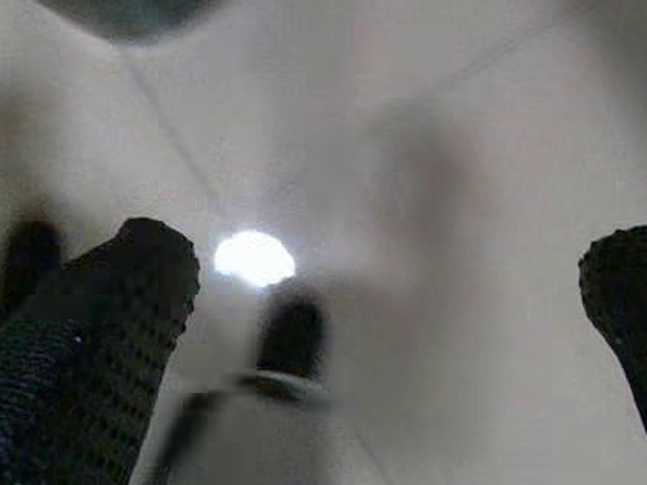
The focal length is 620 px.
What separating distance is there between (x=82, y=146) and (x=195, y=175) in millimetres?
119

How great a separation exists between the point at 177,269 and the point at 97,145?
0.60m

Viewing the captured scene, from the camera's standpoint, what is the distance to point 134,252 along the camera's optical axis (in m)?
0.09

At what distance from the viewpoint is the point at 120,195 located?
25.47 inches

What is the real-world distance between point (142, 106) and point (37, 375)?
24.24 inches

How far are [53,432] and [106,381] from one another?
1.0cm

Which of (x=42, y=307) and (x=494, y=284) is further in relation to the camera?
(x=494, y=284)

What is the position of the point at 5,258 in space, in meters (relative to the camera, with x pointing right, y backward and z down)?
(-0.326, -0.659, 0.015)

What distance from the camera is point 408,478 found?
0.66m

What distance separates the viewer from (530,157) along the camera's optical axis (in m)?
0.62

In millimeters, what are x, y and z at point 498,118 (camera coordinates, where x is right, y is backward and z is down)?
(178, -622, -126)

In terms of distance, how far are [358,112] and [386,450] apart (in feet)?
1.15

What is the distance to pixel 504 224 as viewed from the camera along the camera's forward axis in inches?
24.51

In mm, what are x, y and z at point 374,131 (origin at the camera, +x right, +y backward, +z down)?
(52, -632, -114)

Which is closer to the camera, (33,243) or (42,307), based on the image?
(42,307)

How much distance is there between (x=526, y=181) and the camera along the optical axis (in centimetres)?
62.4

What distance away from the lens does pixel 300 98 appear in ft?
2.06

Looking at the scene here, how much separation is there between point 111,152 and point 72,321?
2.008 feet

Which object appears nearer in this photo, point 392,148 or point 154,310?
point 154,310

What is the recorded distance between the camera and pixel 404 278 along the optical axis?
64.6 centimetres

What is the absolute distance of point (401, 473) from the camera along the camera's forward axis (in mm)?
657
